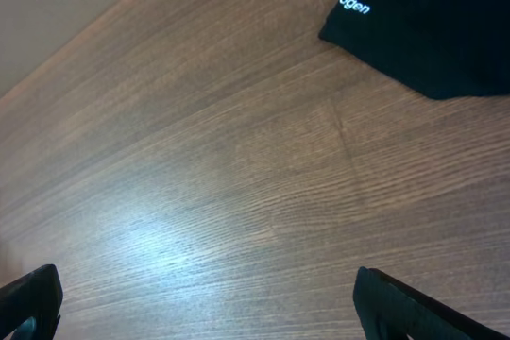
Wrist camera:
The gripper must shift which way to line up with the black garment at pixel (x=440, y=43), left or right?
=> right
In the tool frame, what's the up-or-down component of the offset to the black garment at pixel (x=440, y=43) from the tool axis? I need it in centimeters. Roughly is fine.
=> up by 6
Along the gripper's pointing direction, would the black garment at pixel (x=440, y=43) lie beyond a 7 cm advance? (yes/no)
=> Yes.
